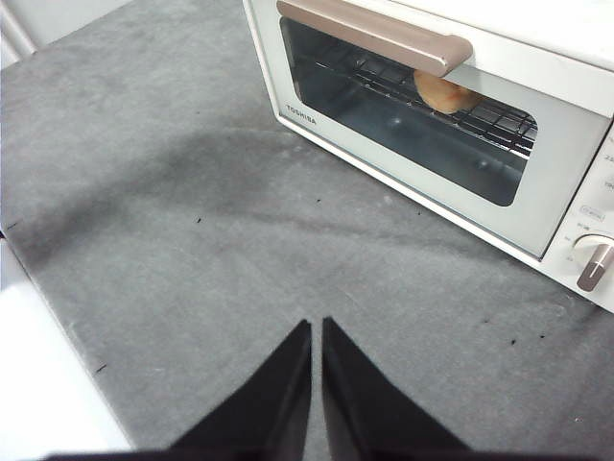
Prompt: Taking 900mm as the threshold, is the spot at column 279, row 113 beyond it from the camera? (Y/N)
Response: N.

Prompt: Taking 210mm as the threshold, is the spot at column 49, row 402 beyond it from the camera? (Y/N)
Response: Y.

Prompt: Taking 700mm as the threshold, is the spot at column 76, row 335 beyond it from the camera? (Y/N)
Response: N.

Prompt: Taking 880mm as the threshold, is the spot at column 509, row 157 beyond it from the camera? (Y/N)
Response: N.

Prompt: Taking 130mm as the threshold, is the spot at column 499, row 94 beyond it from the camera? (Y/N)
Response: Y.

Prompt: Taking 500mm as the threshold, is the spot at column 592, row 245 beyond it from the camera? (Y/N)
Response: N.

